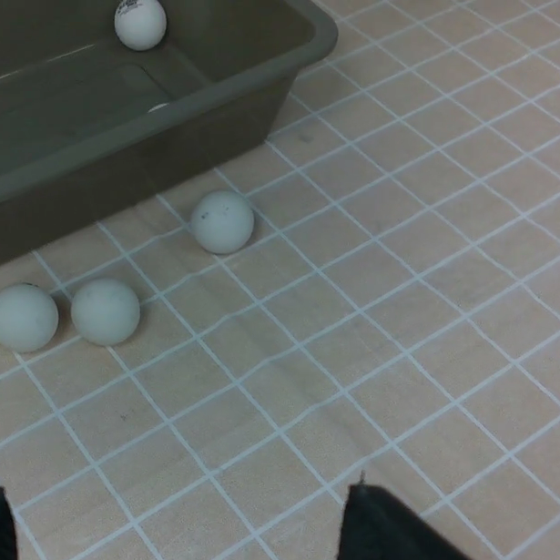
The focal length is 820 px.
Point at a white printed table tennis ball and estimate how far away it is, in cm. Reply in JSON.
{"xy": [24, 310], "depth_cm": 45.6}
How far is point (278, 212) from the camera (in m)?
0.553
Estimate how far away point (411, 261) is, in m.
0.527
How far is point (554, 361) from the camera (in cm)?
48.3
